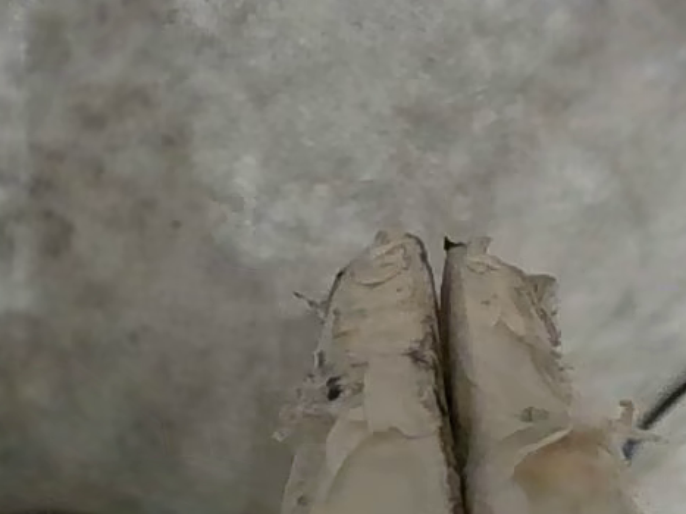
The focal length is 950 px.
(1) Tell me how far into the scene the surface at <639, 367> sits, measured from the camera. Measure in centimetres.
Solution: 53.3 centimetres.
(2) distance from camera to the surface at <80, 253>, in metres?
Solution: Close to 0.503 metres.
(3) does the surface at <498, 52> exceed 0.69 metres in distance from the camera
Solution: no
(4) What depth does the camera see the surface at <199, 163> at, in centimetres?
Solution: 48.2 centimetres, roughly.
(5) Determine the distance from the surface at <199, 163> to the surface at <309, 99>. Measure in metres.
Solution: About 0.065 metres.
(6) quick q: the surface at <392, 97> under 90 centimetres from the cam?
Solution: yes
